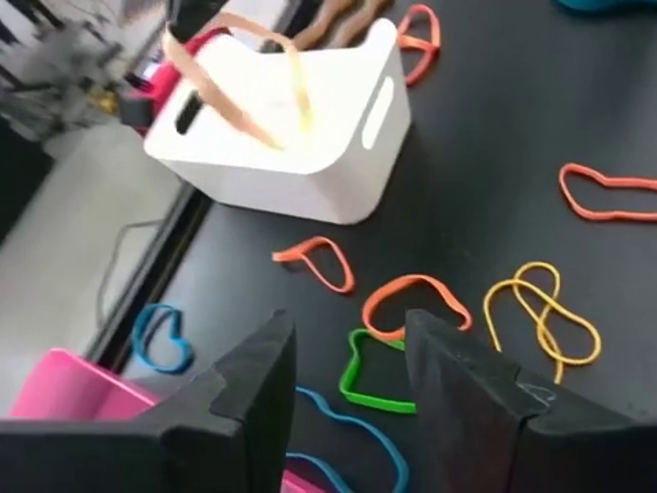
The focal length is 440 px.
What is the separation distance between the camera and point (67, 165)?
229.7 cm

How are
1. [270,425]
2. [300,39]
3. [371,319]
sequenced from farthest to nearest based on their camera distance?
[300,39] > [371,319] > [270,425]

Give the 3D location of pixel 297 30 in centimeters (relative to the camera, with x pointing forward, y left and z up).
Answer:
(49.8, 3.5, 24.2)

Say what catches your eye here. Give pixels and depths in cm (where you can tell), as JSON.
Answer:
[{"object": "tan rubber band", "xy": [253, 82]}, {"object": "white basket", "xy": [296, 130], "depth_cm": 41.5}]

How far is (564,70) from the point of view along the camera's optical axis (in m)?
0.34

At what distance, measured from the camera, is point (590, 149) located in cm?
30.1

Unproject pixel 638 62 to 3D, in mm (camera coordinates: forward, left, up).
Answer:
(318, -217, 129)

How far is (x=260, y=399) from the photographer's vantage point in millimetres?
67

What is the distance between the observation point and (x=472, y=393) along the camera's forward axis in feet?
0.23

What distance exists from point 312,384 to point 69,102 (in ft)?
9.81

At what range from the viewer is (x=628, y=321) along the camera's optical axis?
0.25 metres

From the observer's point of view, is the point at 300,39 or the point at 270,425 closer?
the point at 270,425

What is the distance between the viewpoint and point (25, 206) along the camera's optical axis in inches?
88.26

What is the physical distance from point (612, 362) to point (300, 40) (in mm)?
408

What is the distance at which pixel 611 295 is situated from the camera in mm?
256

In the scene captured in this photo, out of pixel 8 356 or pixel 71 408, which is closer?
pixel 71 408

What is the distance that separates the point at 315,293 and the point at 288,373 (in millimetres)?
245
